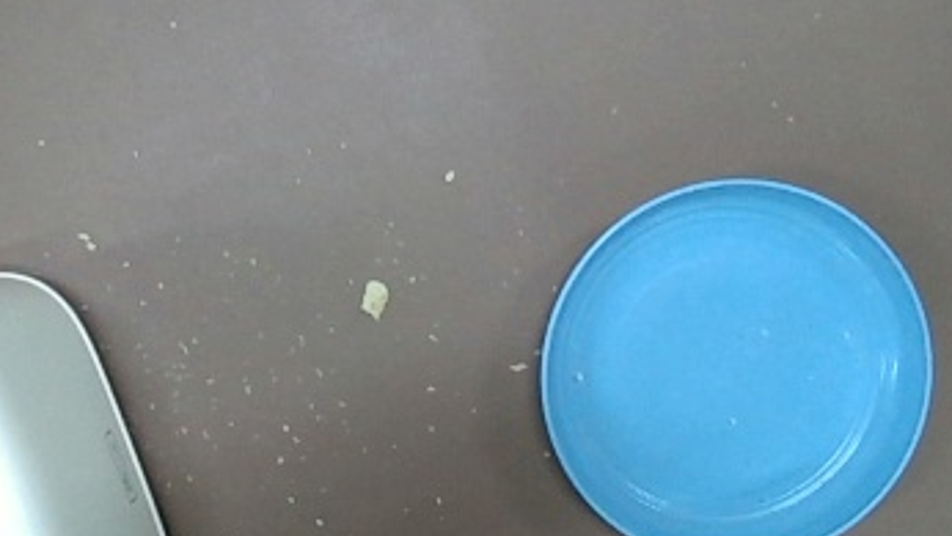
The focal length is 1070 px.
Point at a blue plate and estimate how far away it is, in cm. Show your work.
Pixel: (736, 342)
Edges: (543, 372), (931, 372)
Apparent span = 931 - 543 = 388 px
True span ~ 19.7 cm
Distance from the camera = focal length * true span / apparent span = 1070 * 19.7 / 388 = 54.3 cm
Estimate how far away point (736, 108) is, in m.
0.554
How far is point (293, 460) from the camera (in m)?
0.571
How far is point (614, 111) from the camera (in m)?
0.555
